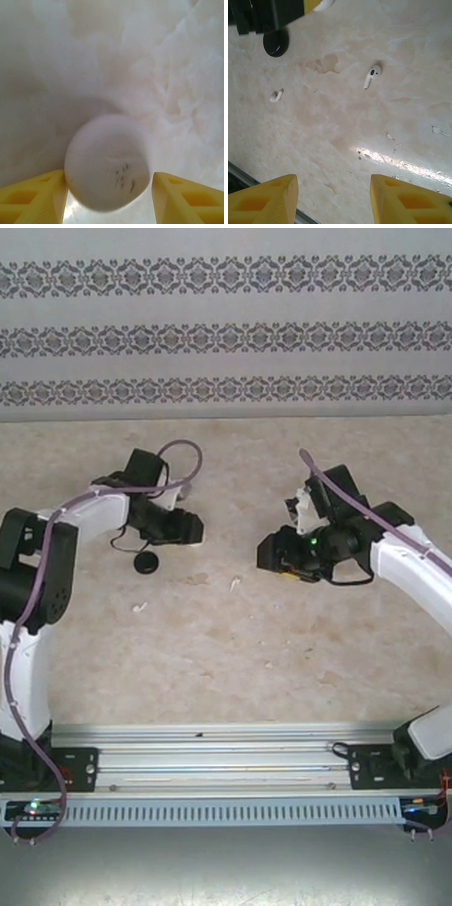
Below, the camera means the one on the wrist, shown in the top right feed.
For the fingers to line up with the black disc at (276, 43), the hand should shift 8.8 cm left.
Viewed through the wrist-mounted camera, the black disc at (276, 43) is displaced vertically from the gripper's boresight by 4.8 cm up.
